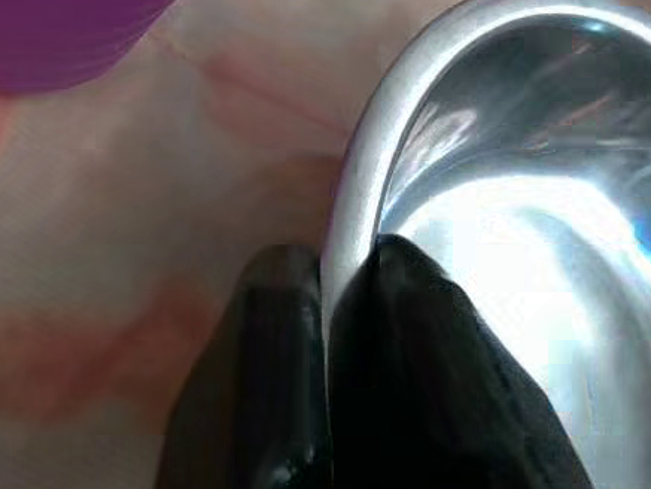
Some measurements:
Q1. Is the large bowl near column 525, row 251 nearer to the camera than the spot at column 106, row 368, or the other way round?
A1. The spot at column 106, row 368

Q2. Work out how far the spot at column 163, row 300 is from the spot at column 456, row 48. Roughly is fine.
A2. 7 cm

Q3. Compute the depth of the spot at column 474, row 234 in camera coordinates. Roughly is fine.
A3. 16 cm

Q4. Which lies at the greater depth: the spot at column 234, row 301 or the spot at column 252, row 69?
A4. The spot at column 252, row 69

